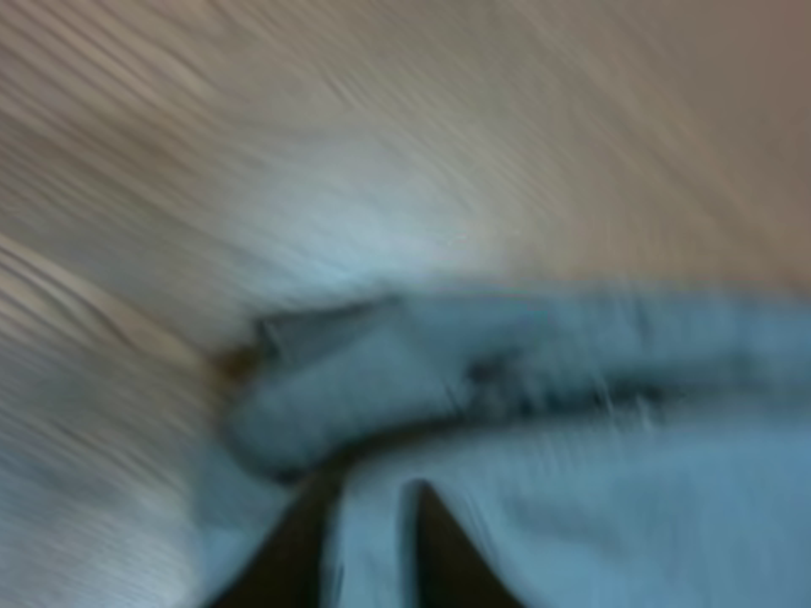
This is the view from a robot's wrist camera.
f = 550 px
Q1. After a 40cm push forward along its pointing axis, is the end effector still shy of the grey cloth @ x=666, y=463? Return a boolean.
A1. false

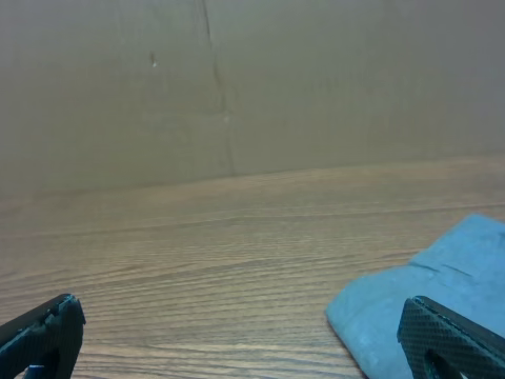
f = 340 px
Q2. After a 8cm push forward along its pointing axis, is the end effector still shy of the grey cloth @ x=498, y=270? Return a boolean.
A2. true

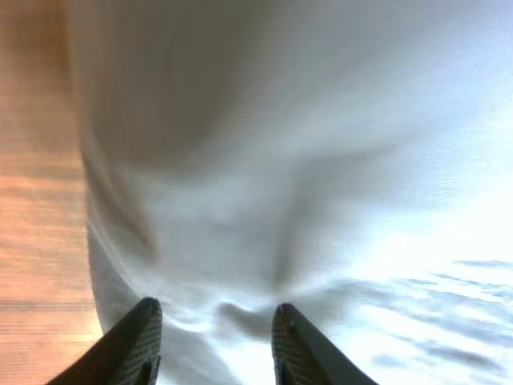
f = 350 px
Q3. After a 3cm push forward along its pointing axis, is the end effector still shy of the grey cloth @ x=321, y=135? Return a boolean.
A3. true

